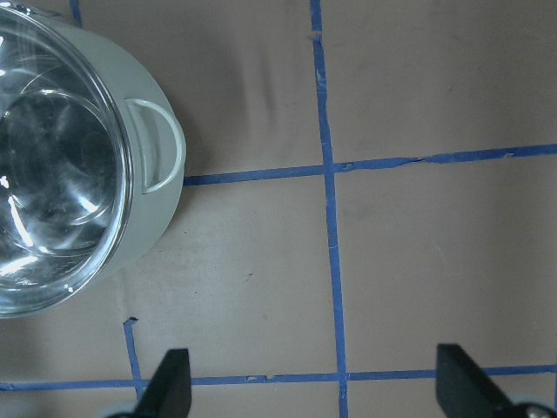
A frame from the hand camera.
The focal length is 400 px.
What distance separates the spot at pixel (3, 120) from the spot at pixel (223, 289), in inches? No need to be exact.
11
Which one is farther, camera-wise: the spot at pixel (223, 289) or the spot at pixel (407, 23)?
spot at pixel (223, 289)
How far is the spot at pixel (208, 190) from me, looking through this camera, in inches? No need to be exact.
17
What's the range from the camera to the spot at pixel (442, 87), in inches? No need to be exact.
15
